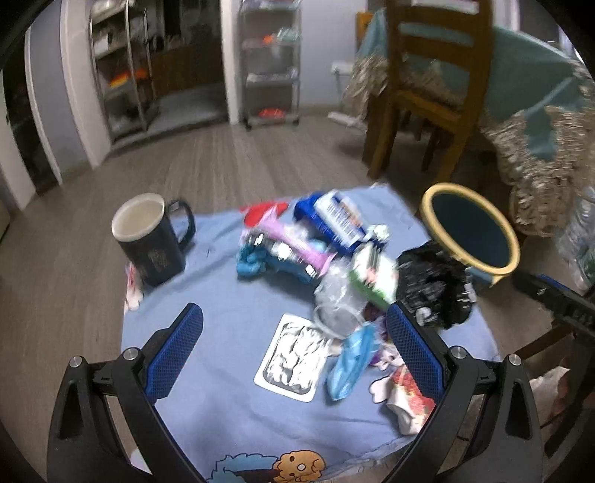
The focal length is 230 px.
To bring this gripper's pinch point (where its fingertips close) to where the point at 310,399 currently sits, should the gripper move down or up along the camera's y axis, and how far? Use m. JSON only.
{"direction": "down", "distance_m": 0.137}

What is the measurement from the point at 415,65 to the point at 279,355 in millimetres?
859

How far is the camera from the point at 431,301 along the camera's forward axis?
21.8 cm

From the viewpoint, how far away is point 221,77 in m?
2.36

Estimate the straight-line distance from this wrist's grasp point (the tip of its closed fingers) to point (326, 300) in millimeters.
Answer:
122

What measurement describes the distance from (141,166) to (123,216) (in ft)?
3.61

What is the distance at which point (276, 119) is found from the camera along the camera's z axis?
1287mm

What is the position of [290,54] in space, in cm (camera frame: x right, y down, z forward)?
(-2.8, -119.8, 108.9)

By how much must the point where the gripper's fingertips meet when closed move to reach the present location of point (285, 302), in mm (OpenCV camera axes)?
(-12, 43, 165)

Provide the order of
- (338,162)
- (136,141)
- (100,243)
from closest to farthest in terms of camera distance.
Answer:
(100,243)
(338,162)
(136,141)

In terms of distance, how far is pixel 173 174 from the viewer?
0.95 metres

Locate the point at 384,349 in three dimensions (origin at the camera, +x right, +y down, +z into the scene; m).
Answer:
(0.108, 0.128, 0.241)

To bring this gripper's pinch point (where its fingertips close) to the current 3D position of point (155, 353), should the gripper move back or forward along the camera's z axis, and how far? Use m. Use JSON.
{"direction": "back", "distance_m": 0.066}

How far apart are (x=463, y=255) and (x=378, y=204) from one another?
0.19 metres

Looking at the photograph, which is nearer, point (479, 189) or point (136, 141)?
point (479, 189)

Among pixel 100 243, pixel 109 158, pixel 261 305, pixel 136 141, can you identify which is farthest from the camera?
pixel 136 141

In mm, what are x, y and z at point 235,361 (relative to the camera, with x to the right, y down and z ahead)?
(-70, 139, 236)

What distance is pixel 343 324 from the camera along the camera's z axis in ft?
0.79

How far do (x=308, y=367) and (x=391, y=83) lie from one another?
2.879ft

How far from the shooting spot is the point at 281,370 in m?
0.23

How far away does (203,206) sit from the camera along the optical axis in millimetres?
788

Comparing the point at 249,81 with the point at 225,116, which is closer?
the point at 249,81

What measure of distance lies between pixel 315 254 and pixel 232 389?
185 mm

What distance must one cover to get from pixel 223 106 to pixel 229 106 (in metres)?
0.63

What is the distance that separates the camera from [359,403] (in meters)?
0.20

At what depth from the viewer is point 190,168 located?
3.208ft

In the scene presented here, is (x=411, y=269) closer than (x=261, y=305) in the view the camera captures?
Yes
